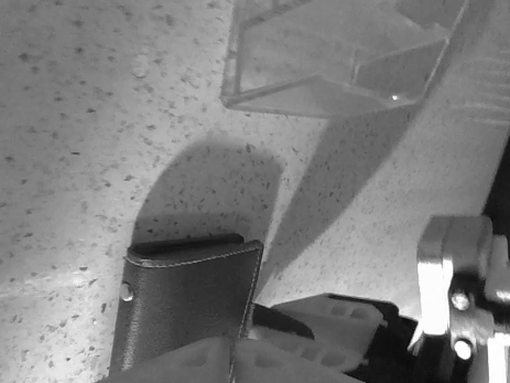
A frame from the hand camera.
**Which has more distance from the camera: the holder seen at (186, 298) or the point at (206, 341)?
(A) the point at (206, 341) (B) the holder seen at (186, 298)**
(B) the holder seen at (186, 298)

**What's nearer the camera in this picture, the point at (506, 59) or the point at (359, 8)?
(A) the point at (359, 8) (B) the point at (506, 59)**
(A) the point at (359, 8)

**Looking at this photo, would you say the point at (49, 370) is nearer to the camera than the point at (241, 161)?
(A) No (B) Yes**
(B) Yes

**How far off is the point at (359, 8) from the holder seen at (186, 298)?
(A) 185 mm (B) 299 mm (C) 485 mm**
(A) 185 mm

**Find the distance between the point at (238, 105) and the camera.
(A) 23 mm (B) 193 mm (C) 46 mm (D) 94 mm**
(B) 193 mm

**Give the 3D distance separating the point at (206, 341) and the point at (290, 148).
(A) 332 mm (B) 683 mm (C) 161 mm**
(C) 161 mm

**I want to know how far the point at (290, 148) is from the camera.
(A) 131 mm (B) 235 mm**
(B) 235 mm

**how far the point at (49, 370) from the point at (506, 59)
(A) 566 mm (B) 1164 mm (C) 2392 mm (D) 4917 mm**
(A) 566 mm

